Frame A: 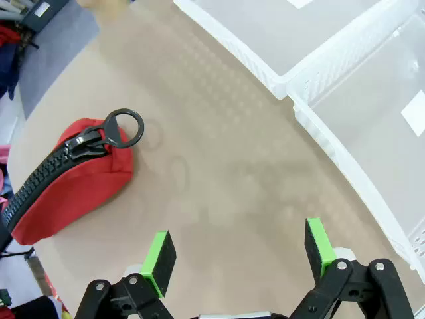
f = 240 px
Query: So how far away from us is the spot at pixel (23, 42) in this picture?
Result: about 1690 millimeters
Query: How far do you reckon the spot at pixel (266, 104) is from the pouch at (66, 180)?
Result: about 219 millimeters
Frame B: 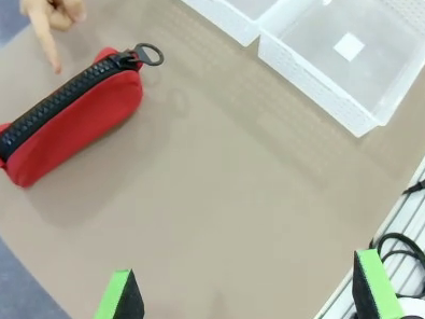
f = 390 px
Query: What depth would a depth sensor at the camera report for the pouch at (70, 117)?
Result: about 431 millimeters
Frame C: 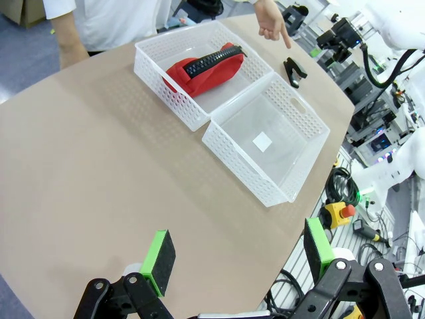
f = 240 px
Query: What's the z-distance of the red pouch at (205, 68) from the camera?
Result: about 437 millimeters
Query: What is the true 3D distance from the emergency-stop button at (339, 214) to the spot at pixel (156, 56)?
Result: about 690 millimeters
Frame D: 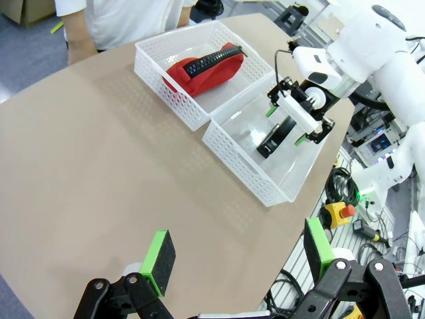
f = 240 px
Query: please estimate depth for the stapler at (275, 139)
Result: about 513 millimeters
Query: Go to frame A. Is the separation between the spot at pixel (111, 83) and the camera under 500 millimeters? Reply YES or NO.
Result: YES
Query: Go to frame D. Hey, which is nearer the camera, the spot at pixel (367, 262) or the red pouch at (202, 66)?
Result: the red pouch at (202, 66)
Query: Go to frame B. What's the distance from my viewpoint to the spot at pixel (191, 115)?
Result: about 529 millimeters
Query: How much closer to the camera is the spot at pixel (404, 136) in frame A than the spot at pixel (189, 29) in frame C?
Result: 316 millimeters
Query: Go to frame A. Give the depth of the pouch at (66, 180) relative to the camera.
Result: about 202 millimeters
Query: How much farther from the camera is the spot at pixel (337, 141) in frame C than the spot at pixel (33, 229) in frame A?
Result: 472 millimeters
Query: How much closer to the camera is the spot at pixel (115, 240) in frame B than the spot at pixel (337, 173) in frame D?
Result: 355 millimeters
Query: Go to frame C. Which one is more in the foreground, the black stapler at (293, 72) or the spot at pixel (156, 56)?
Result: the spot at pixel (156, 56)
